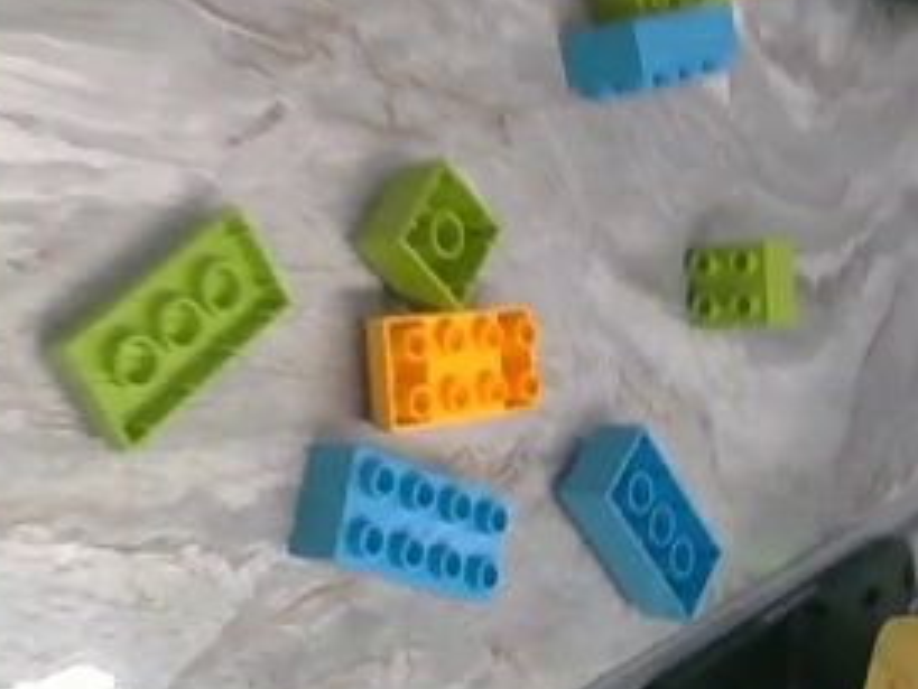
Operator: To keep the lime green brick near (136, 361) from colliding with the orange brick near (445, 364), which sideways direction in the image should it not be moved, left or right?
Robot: right
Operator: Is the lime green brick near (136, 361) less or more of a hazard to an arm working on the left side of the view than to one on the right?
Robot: more
